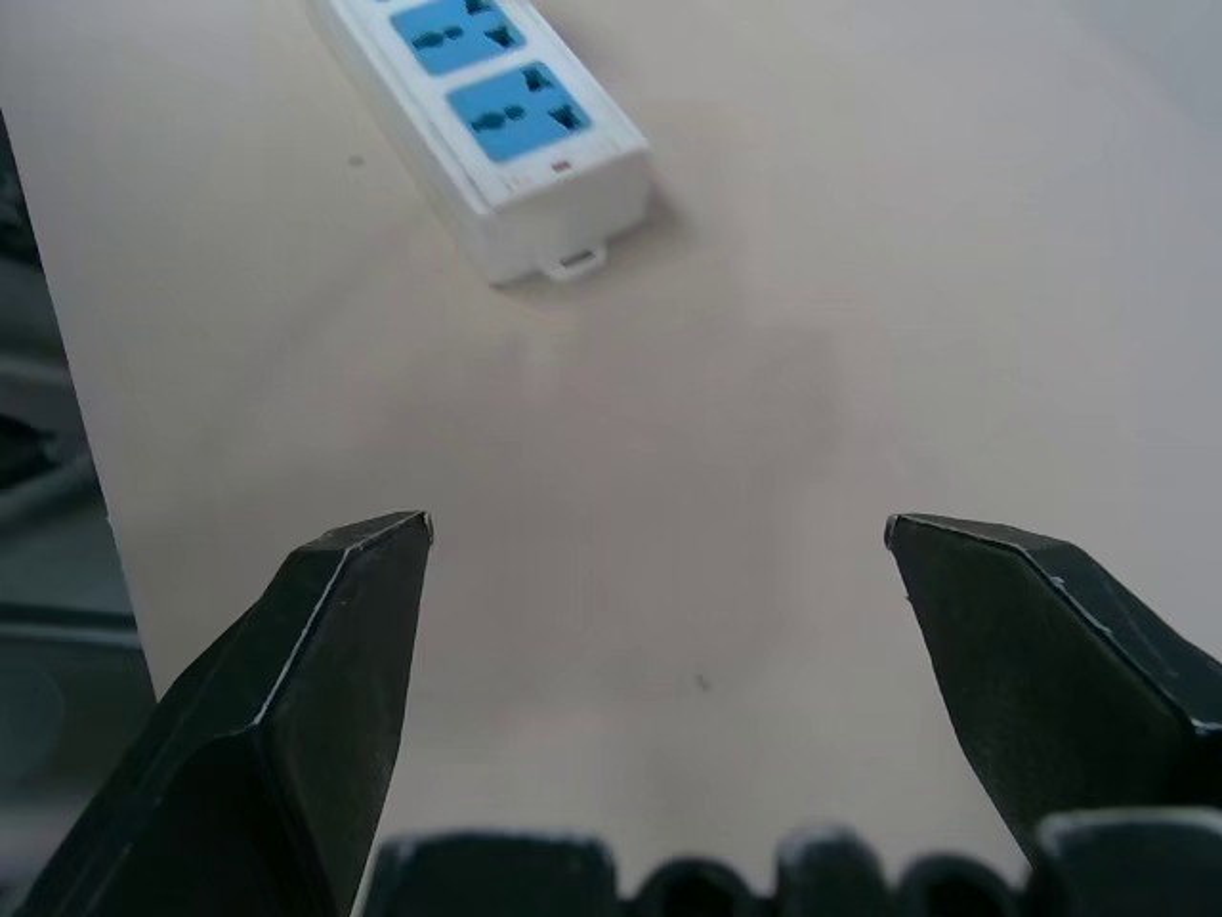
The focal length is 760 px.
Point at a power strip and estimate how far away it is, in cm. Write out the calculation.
Position in the image: (527, 153)
Edges: (410, 163), (572, 55)
Size in pixels = √((572 - 410)² + (163 - 55)²) = 195 px
Real size ≈ 6.0 cm
Distance from the camera = focal length · real size / size in pixels = 760 · 6.0 / 195 = 23.4 cm
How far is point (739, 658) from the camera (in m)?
0.175
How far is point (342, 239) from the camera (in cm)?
23.8
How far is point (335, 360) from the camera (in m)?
0.219
